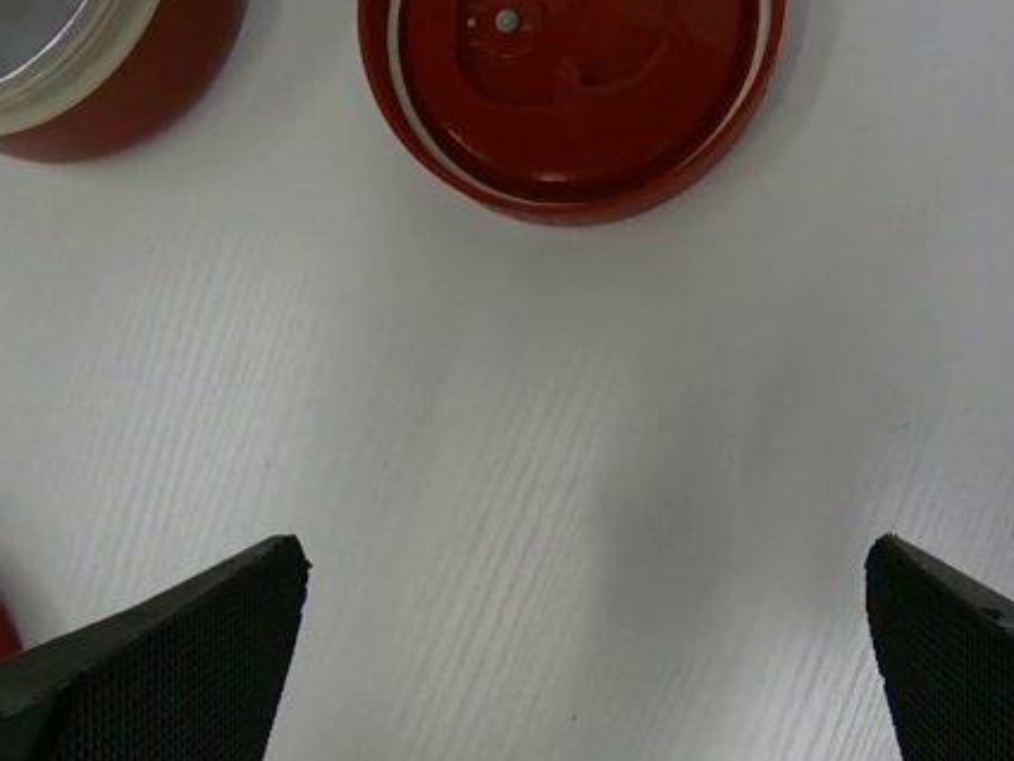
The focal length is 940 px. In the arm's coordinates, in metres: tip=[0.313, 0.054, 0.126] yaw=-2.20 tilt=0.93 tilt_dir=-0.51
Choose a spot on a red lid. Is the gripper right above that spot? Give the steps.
Red lid: at (571, 10)
Spot straight below the gripper: (645, 523)
Error right in the image ≈ -0.020 m
Error up in the image ≈ 0.144 m
Image right, in the arm's axes = (cos(yaw), sin(yaw)) = (cos(-2.20), sin(-2.20)) = (-0.589, -0.808)
Image up, in the arm's axes = (-sin(yaw), cos(yaw)) = (0.808, -0.589)
Move = error right × image right + error up × image up = -0.020 × (-0.589, -0.808) + 0.144 × (0.808, -0.589) = (0.128, -0.069) m
Target = tip + move = (0.313, 0.054) + (0.128, -0.069) = (0.441, -0.015) m
Distance to move = √(0.128² + (-0.069)²) = 0.145 m
Lined up (within 0.02 m)? 0.145 ≥ 0.02, so no
